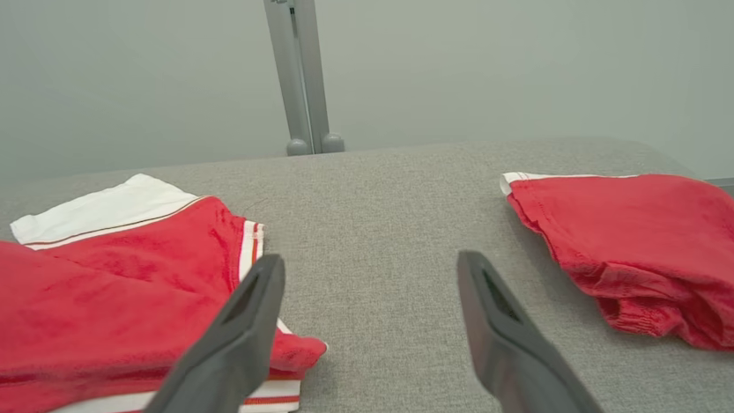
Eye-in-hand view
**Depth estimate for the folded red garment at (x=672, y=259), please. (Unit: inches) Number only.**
9.5

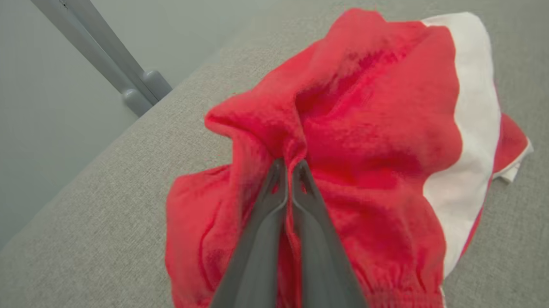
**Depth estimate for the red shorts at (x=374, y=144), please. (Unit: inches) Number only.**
4.3

